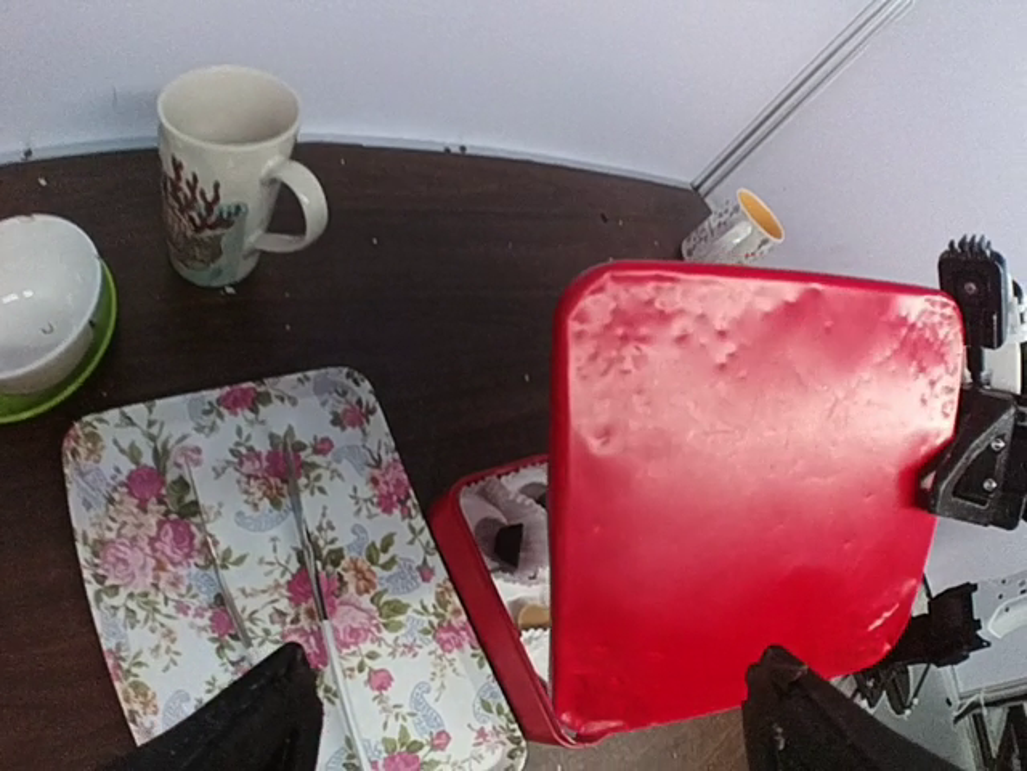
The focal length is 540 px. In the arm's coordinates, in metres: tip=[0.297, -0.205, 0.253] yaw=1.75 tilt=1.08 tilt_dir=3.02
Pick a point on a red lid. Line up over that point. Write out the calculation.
Red lid: at (740, 482)
Spot straight below the gripper: (335, 689)
Error right in the image ≈ 0.088 m
Error up in the image ≈ 0.065 m
Image right, in the arm's axes = (cos(yaw), sin(yaw)) = (cos(1.75), sin(1.75)) = (-0.178, 0.984)
Image up, in the arm's axes = (-sin(yaw), cos(yaw)) = (-0.984, -0.178)
Move = error right · image right + error up · image up = 0.088 · (-0.178, 0.984) + 0.065 · (-0.984, -0.178) = (-0.080, 0.075) m
Target = tip + move = (0.297, -0.205) + (-0.080, 0.075) = (0.217, -0.130) m
Distance to move = √((-0.080)² + 0.075²) = 0.110 m
Lined up before moving (within 0.02 m)? 0.110 ≥ 0.02, so no
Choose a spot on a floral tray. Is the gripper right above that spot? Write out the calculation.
Floral tray: at (239, 545)
Spot straight below the gripper: (335, 689)
Error right in the image ≈ -0.069 m
Error up in the image ≈ 0.075 m
Image right, in the arm's axes = (cos(yaw), sin(yaw)) = (cos(1.75), sin(1.75)) = (-0.178, 0.984)
Image up, in the arm's axes = (-sin(yaw), cos(yaw)) = (-0.984, -0.178)
Move = error right · image right + error up · image up = -0.069 · (-0.178, 0.984) + 0.075 · (-0.984, -0.178) = (-0.062, -0.081) m
Target = tip + move = (0.297, -0.205) + (-0.062, -0.081) = (0.235, -0.286) m
Distance to move = √((-0.062)² + (-0.081)²) = 0.102 m
Lined up (within 0.02 m)? 0.102 ≥ 0.02, so no
